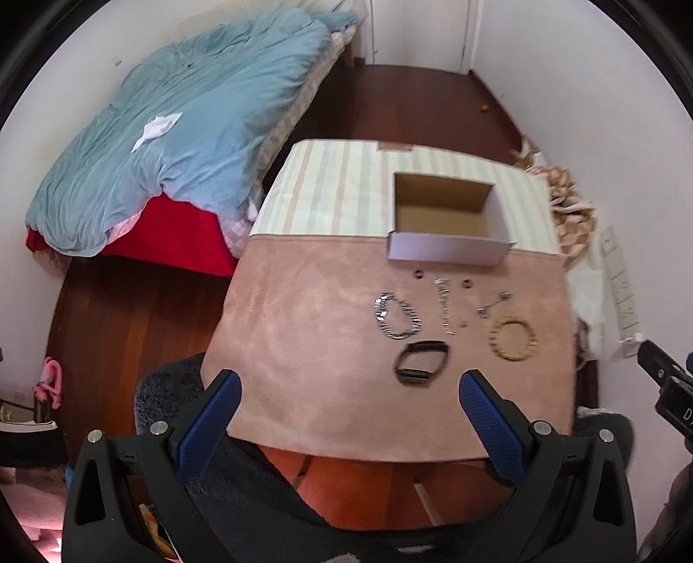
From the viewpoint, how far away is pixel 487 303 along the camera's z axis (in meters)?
0.353

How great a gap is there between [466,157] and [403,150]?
0.142 metres

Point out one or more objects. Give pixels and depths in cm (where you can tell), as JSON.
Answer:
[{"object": "silver chain bracelet", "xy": [396, 315]}, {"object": "wooden bead bracelet", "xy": [513, 338]}, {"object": "thin silver chain", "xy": [443, 305]}, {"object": "box", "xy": [448, 253], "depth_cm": 35.7}, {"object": "table", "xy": [302, 368], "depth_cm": 33.4}, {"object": "black band", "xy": [421, 361]}]

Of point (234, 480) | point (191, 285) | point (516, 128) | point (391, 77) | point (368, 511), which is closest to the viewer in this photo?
point (234, 480)

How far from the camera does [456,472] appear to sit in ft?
1.977

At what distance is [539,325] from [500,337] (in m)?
0.078

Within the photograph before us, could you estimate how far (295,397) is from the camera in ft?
1.049

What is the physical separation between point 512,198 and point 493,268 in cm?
18.6

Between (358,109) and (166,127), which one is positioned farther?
(358,109)

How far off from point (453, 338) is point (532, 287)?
17.3 cm

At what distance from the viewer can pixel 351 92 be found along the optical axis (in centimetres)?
142.7

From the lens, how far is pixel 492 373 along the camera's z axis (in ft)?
1.027

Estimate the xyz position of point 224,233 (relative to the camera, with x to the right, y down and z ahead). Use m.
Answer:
(-0.279, -0.136, 0.541)

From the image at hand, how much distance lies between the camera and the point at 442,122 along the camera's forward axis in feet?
4.047

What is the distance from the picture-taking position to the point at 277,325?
36.1 centimetres

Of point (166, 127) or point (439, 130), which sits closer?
point (166, 127)

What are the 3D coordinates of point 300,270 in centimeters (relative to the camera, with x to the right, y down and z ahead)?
(-7.2, -3.4, 39.3)

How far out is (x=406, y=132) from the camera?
1195mm
